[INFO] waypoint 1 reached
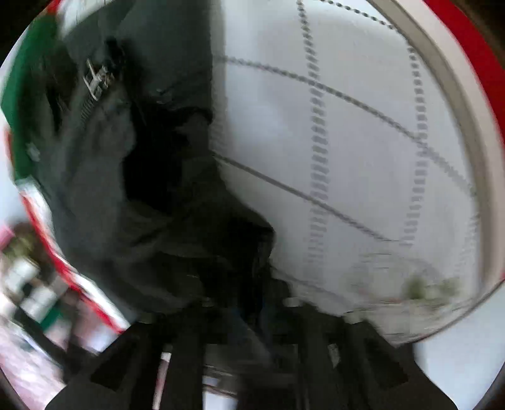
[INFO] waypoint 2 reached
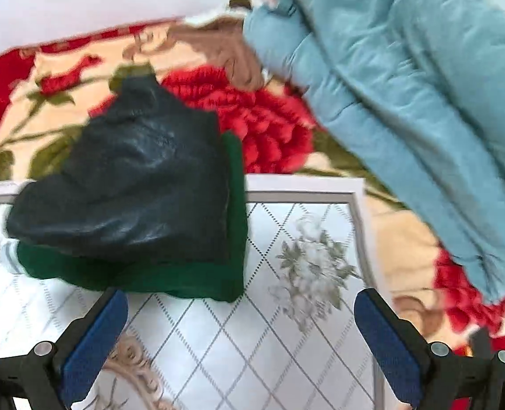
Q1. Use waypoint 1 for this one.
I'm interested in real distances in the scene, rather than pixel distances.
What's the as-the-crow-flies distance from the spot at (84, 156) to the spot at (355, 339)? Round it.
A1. 25 cm

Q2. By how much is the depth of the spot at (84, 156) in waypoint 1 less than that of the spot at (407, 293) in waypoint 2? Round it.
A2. 14 cm

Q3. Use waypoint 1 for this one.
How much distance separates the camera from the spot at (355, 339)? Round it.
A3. 5 cm

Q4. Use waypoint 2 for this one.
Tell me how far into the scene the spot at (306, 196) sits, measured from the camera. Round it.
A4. 33 cm

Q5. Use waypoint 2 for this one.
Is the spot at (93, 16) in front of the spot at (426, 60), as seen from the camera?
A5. no

